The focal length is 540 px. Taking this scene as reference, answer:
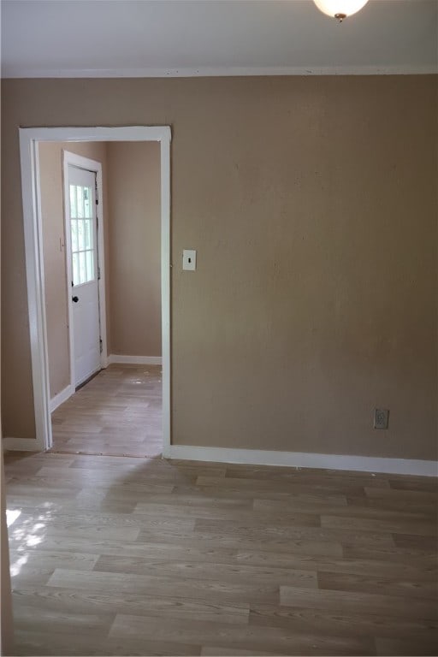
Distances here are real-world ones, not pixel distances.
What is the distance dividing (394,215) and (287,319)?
0.90 meters

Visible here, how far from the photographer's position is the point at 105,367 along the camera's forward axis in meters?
5.74

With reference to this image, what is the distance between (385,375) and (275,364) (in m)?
0.70

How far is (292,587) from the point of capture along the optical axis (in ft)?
7.79

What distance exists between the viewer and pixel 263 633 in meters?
2.11

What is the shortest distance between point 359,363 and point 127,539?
68.2 inches

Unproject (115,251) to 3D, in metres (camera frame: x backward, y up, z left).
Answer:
(-5.71, 0.81, 1.10)

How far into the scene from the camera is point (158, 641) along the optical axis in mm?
2070

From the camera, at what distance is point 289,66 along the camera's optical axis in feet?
10.2

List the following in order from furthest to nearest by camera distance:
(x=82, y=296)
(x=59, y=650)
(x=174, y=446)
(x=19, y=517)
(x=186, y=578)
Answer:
(x=82, y=296) > (x=174, y=446) > (x=19, y=517) > (x=186, y=578) > (x=59, y=650)

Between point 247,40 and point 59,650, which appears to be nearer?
point 59,650

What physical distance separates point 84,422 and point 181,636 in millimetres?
2375

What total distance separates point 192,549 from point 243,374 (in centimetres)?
120

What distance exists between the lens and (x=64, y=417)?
4340mm

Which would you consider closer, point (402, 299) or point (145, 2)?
point (145, 2)

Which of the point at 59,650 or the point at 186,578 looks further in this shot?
the point at 186,578

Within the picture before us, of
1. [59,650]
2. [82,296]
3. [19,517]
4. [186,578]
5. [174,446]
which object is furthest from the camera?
[82,296]

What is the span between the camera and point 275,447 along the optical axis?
3.54m

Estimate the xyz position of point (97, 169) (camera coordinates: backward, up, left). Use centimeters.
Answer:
(-530, 156, 119)

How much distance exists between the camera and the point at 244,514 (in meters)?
2.96

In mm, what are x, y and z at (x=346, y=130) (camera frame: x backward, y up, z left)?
(-3193, 1174, -758)

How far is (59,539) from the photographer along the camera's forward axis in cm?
271

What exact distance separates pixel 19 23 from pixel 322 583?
2931mm
